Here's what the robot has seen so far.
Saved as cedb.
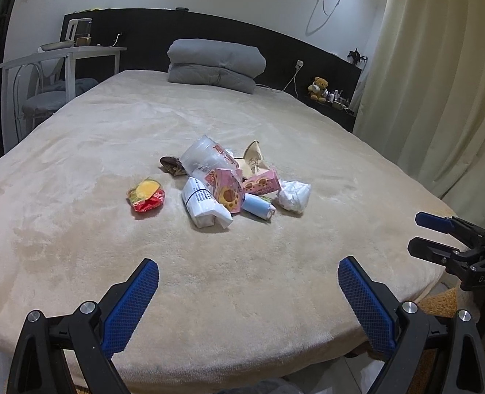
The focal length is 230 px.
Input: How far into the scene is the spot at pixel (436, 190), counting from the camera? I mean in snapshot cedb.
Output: 98.9 cm
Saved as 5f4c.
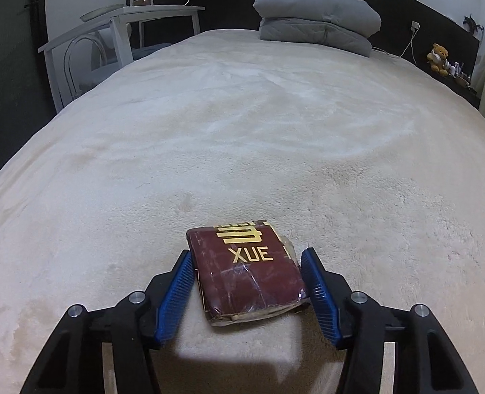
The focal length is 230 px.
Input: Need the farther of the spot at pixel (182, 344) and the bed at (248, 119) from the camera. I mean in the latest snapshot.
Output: The bed at (248, 119)
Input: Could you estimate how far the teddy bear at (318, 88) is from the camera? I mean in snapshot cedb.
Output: 194.5 cm
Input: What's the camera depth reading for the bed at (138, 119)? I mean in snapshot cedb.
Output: 54.8 cm
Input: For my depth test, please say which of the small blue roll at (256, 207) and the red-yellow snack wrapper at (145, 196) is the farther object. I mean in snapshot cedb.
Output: The small blue roll
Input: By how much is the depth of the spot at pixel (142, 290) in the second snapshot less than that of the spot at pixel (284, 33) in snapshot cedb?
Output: 158.4 cm
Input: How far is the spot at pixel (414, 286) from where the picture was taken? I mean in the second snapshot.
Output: 10.7 cm
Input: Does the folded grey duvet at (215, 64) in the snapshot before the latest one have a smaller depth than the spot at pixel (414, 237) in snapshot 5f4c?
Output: No
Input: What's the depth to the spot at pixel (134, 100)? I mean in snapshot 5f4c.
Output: 30.9 cm
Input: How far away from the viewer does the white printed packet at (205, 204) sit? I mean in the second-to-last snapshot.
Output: 27.4 cm
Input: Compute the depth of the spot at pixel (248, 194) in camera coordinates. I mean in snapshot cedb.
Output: 31.8 cm
